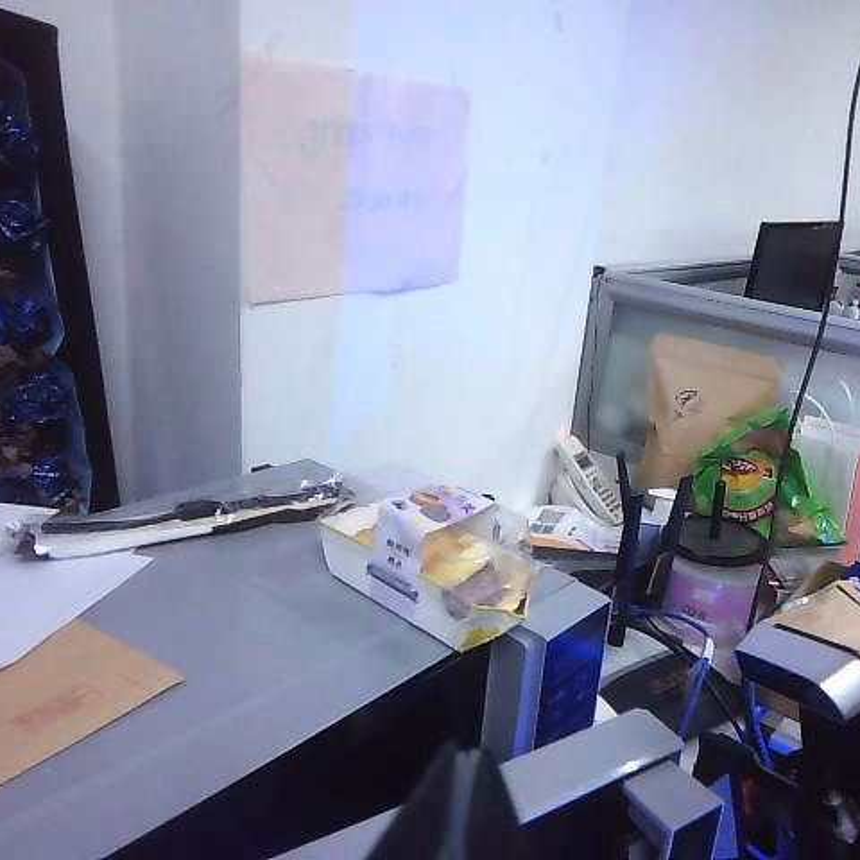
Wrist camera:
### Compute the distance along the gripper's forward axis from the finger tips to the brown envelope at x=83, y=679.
9.0 in.

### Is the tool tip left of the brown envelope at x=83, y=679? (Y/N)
N.

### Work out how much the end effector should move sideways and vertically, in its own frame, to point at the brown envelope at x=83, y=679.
8.7 in to the left, 8.8 in down.

